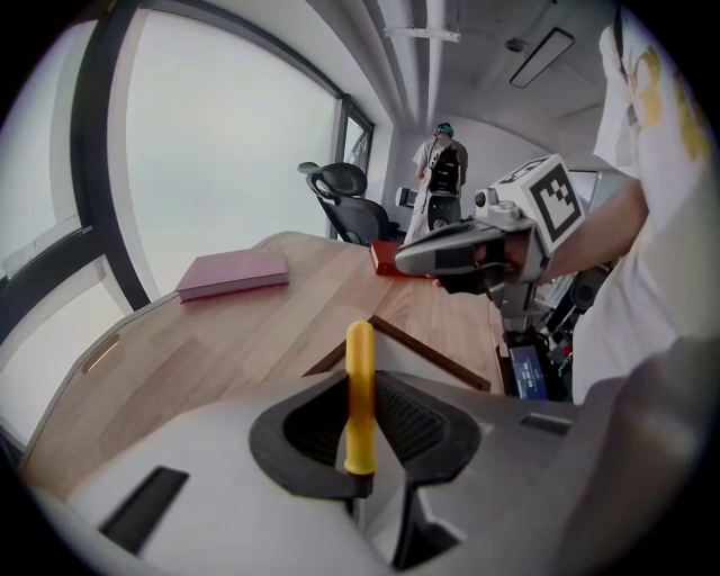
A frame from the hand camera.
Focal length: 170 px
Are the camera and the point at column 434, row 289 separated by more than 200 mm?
yes
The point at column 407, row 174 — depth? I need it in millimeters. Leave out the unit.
2287
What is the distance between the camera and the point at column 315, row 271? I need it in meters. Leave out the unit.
0.411
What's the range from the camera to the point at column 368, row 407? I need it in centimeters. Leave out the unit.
9.7
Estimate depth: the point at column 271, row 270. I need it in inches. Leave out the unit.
13.2
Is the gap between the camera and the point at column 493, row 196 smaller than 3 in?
no
